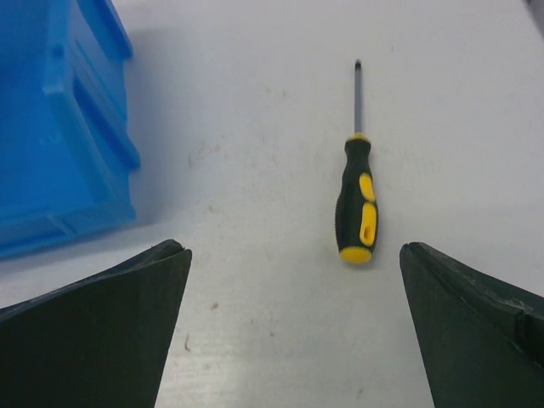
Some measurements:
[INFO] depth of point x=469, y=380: 89mm.
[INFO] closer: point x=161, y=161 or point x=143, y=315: Point x=143, y=315.
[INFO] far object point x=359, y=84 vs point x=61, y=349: Point x=359, y=84.
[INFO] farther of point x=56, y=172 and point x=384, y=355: Point x=56, y=172.
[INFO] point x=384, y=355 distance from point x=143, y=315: 165mm.
